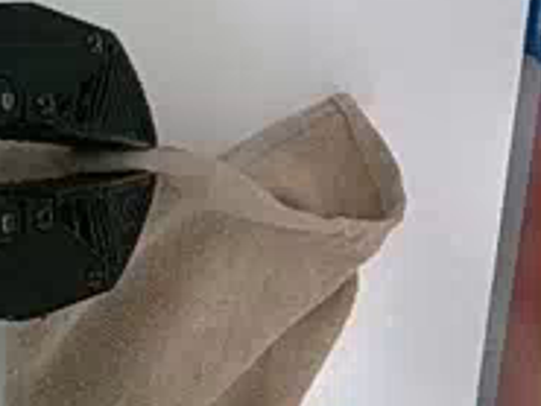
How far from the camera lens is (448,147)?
46.4 cm

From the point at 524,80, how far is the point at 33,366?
2036 millimetres

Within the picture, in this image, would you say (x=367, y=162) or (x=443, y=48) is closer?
(x=367, y=162)

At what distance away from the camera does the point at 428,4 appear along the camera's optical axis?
1.315 feet

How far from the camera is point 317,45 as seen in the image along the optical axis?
1.160 feet

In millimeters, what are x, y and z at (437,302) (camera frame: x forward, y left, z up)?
(515, -138, -82)

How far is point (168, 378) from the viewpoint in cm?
30.6

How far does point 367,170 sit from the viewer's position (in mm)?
379

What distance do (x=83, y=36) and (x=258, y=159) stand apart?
17.8 centimetres

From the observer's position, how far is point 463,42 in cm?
43.6

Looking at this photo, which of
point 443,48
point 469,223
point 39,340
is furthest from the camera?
point 469,223

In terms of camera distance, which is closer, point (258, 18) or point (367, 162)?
point (258, 18)

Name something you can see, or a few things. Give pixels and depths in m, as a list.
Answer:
- crumpled tan fabric towel (173, 340): 0.305 m

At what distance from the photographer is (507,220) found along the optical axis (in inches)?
87.73

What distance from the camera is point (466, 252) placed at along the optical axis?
1.715ft

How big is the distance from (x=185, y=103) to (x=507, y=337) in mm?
2475

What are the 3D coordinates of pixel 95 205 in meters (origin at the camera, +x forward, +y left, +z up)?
(0.177, 0.045, 0.000)

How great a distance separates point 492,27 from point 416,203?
14.6 centimetres
